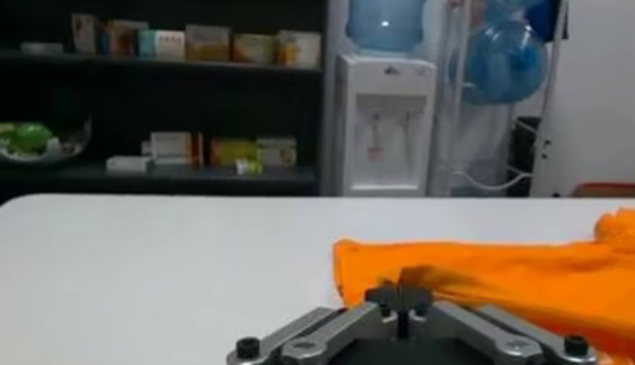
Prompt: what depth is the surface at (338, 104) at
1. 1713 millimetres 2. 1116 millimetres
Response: 1

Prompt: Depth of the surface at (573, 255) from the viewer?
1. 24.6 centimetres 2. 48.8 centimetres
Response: 2

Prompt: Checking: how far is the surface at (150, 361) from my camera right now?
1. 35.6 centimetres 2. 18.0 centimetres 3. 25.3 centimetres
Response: 1

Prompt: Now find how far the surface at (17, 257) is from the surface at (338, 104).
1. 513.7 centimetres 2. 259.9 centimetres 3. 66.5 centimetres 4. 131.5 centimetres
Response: 4

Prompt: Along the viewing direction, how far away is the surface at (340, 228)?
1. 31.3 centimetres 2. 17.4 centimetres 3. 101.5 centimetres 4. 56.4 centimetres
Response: 4

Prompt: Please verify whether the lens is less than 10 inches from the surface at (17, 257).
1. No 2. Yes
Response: 1

